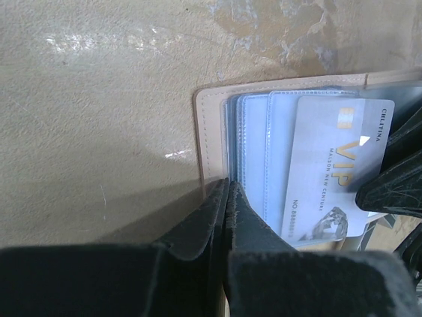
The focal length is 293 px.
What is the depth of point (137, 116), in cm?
11.8
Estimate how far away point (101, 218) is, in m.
0.116
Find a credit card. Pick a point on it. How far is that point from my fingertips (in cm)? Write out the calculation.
Where the fingertips would meet: at (228, 187), depth ≈ 14.8 cm
Credit card: at (333, 160), depth ≈ 15.3 cm
Forward = object depth − fingertip depth = 15.3 − 14.8 = 0.5 cm
Right of the fingertips ≈ 5.5 cm
Down from the fingertips ≈ -1.3 cm
Total distance = √(forward² + right² + down²) = √(0.5² + 5.5² + (-1.3)²) = 5.7 cm
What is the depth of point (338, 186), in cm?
15.9
